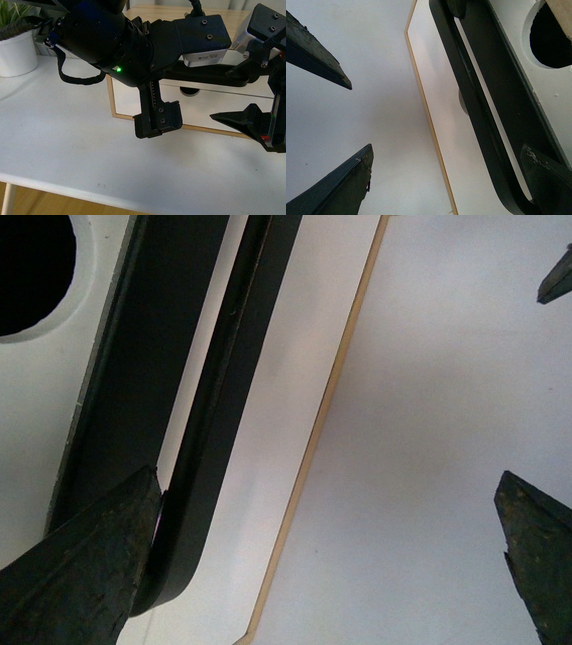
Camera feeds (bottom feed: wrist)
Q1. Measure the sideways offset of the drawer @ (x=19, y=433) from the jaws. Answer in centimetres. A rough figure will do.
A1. left 7

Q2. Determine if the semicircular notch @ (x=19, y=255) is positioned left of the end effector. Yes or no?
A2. yes

